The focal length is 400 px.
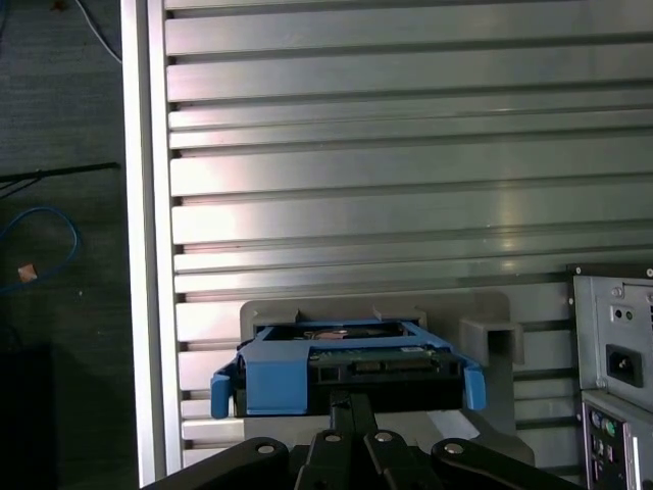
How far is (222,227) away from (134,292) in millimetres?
90

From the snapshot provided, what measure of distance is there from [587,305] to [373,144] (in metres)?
0.215

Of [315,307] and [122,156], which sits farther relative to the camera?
[122,156]

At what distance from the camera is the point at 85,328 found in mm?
1140

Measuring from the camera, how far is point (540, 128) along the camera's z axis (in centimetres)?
33.6

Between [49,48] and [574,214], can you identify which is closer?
[574,214]

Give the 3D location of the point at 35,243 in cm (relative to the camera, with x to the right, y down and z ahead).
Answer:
(-83.9, -1.9, 114.7)

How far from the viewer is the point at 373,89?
336 mm

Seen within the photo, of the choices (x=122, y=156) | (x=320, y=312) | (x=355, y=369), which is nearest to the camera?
(x=355, y=369)

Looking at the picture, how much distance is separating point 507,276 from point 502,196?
6.6 cm

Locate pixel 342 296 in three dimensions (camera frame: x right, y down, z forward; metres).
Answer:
(0.012, 0.038, 0.328)

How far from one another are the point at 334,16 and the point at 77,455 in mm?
1317

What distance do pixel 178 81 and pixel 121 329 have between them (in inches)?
39.21

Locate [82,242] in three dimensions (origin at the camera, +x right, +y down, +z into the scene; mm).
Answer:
(-704, -22, 1150)

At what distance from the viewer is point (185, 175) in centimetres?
33.3

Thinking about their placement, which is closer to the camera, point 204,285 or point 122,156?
point 204,285

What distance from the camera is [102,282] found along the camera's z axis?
3.758 ft

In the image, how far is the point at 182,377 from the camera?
1.076 ft

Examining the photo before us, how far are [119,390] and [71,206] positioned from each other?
54.4 centimetres

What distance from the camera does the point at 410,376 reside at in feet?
0.578

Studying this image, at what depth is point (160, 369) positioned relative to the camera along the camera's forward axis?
1.086ft

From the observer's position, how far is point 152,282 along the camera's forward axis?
0.331m

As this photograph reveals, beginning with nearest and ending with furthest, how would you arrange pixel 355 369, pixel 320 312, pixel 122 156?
pixel 355 369 → pixel 320 312 → pixel 122 156
